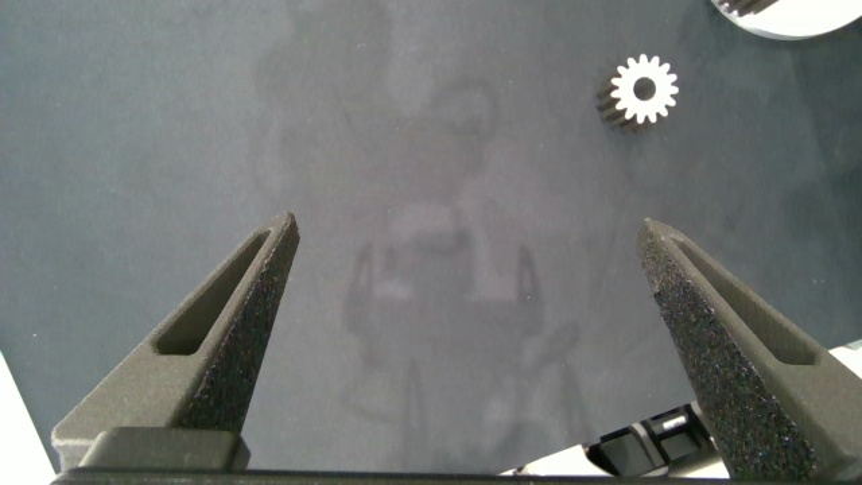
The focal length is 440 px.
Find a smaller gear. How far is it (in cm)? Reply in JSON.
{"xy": [636, 99], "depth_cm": 27.4}
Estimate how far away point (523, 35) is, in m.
0.295
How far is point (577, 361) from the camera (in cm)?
30.7
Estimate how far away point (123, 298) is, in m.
0.297
